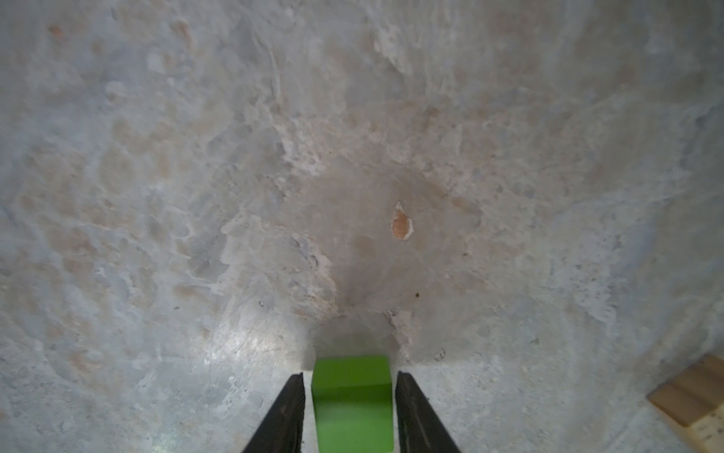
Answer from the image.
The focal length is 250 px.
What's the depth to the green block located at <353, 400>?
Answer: Somewhere near 9.3 cm.
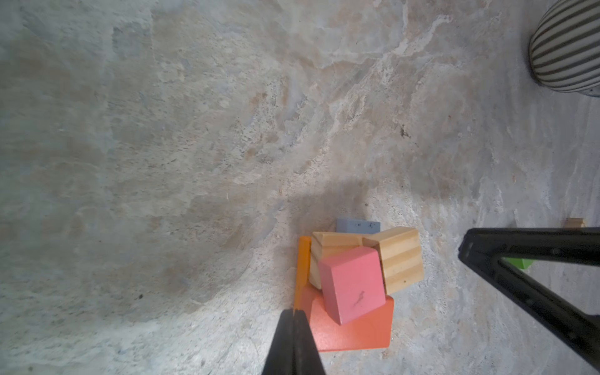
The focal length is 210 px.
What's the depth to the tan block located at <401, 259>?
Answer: Somewhere near 12.1 cm.
